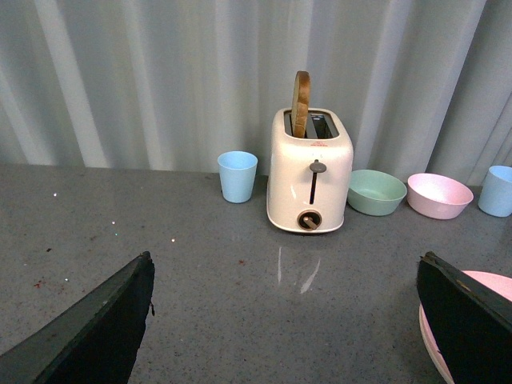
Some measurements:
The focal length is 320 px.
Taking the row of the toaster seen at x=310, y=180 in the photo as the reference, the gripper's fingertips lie below it.
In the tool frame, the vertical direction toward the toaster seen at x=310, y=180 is down.
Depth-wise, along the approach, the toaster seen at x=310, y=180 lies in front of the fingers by 0.362m.
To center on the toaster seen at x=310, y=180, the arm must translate right.
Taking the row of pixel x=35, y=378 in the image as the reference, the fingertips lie above it.
